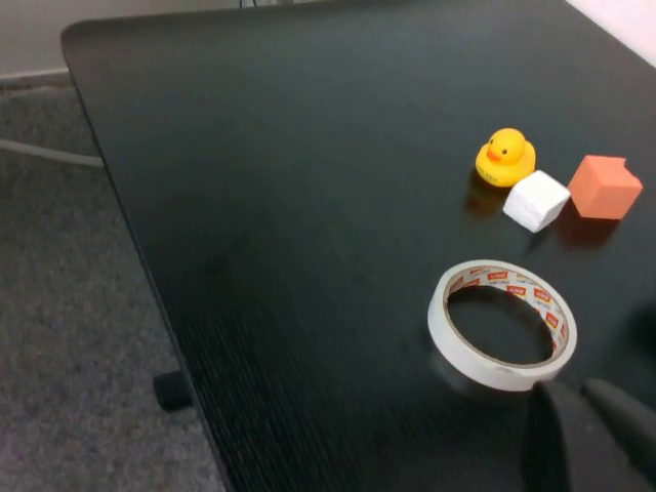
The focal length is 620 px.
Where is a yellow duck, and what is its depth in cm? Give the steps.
Pixel: (506, 159)
Opposite edges: (489, 141), (522, 177)
Size in the image = √((522 − 489)² + (177 − 141)²) = 49 px
Physical size ≈ 3.5 cm
Distance = focal length × physical size ÷ size in the image = 620 × 3.5 ÷ 49 = 44.3 cm
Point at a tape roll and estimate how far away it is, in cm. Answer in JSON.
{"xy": [499, 374], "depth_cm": 32.6}
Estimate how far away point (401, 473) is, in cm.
30.2
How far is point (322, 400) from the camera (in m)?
0.320
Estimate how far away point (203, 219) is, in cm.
38.6
